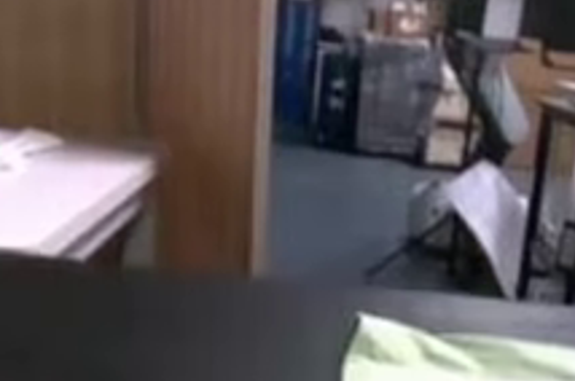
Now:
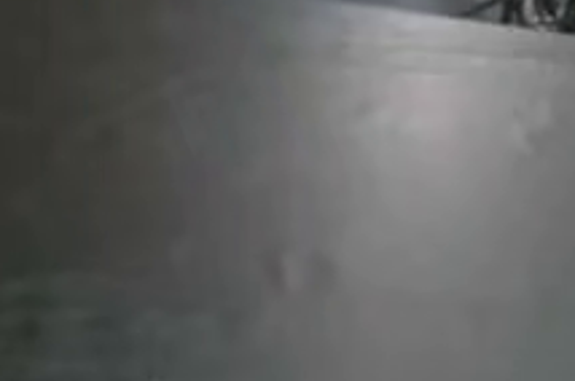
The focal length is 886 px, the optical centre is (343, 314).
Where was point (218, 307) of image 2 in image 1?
out of view
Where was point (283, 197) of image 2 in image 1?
out of view
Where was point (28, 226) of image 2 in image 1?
out of view
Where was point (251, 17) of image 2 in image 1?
[267, 300]
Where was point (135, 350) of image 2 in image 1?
out of view
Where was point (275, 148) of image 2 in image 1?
out of view
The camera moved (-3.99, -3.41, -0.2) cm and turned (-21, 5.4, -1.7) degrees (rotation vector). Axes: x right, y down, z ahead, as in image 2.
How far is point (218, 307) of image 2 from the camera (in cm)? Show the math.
Match in image 1: out of view, so can't triangulate
Depth ≈ 29.4 cm
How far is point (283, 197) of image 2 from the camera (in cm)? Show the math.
Match in image 1: out of view, so can't triangulate
Depth ≈ 35.3 cm
